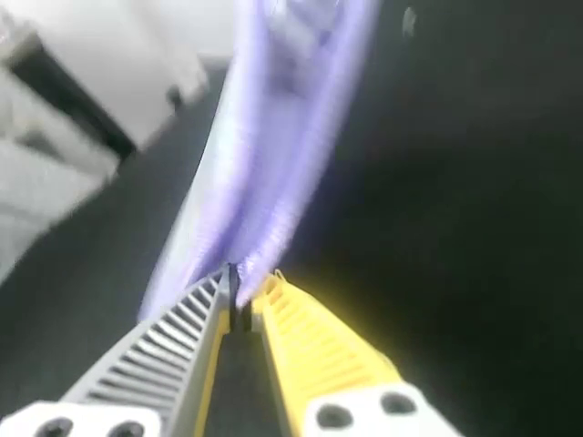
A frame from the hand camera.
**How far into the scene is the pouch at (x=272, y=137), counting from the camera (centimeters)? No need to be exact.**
Somewhere near 14 centimeters.

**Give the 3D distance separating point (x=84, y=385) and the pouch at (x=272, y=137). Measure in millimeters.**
That's roughly 88 millimeters.

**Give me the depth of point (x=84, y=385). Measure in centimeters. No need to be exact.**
8 centimeters, roughly.

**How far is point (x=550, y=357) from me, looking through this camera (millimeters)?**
About 172 millimeters from the camera.

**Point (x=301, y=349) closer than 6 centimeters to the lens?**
no

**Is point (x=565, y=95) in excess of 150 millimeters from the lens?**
yes

